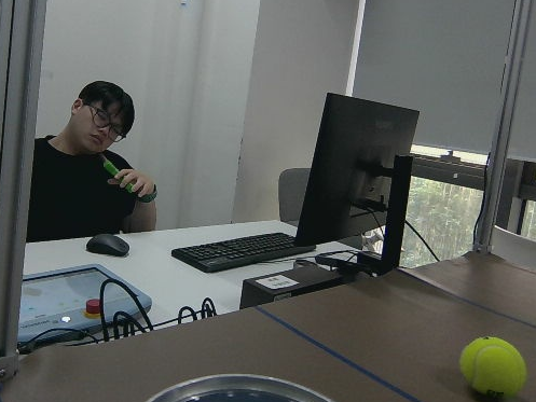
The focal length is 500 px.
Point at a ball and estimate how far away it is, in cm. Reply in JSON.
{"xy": [494, 368], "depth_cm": 56.9}
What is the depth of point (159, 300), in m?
0.99
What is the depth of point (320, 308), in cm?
79.0
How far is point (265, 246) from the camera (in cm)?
139.4
